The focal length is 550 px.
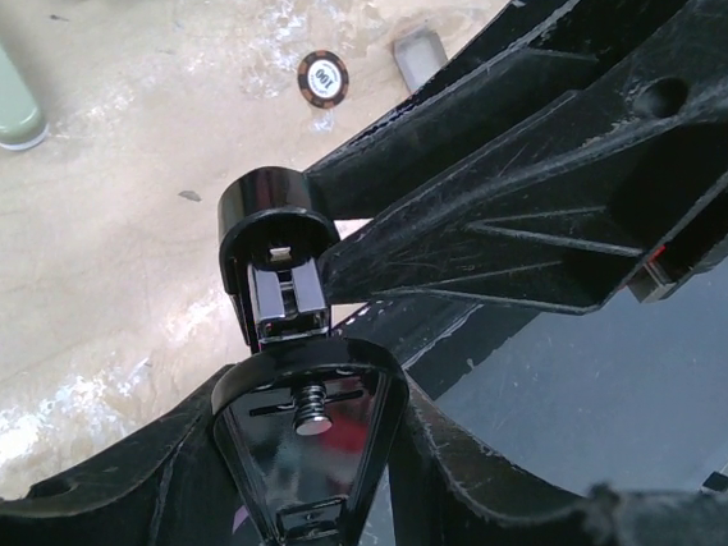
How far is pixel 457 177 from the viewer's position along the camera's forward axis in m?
0.121

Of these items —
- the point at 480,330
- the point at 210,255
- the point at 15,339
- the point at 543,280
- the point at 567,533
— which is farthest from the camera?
the point at 480,330

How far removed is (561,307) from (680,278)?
30 mm

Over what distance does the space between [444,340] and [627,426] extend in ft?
1.019

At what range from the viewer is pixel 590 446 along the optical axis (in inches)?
24.15

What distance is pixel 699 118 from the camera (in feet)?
0.379

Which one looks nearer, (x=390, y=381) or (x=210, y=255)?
(x=390, y=381)

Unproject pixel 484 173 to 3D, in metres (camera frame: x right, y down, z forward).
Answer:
(0.026, -0.021, 0.119)

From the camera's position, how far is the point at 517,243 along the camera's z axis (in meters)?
0.141

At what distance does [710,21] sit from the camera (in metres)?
0.102

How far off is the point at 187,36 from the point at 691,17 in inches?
12.52

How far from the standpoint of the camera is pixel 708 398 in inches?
28.64

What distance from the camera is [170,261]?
36.2cm

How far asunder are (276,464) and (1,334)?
11.07 inches

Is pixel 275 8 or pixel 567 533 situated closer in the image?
pixel 567 533

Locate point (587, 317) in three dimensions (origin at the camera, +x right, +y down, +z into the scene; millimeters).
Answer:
(232, 47, 577)

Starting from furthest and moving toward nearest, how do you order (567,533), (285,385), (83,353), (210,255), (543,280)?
(210,255) > (83,353) > (543,280) > (285,385) > (567,533)

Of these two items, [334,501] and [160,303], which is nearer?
[334,501]

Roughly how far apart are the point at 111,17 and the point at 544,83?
0.295 m

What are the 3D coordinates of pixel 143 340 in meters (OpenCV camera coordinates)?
(-0.147, 0.045, 0.360)

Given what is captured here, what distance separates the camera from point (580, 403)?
593 mm

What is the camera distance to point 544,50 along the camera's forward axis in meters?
0.126

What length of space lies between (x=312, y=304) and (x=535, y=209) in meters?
0.058
